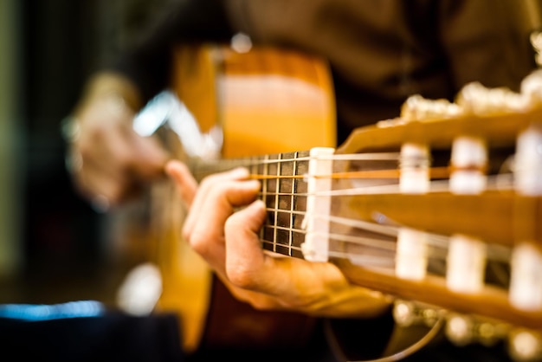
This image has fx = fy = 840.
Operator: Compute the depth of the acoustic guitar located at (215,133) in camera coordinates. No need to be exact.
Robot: About 972 mm.
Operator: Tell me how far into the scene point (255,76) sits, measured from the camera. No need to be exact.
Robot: About 963 mm.
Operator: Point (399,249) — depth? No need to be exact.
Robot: About 540 mm.
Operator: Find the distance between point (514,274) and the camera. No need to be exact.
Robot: About 471 mm.
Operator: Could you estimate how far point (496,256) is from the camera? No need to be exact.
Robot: About 481 mm.
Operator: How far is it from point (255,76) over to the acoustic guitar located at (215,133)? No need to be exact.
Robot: About 81 mm.
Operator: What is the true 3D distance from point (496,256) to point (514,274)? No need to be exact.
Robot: About 15 mm.
